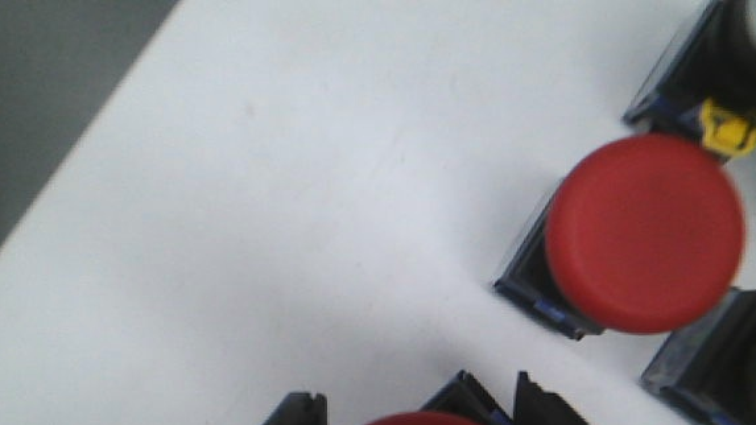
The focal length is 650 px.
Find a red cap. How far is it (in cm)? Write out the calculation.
Position in the image: (644, 225)
Edge pixels: (545, 234), (743, 234)
Size in pixels = 743 - 545 = 198 px
True size ≈ 3.8 cm
Depth = focal length × true size / size in pixels = 650 × 3.8 / 198 = 12.5 cm
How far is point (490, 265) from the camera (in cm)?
20.1
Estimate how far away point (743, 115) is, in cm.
16.4
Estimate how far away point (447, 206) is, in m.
0.201
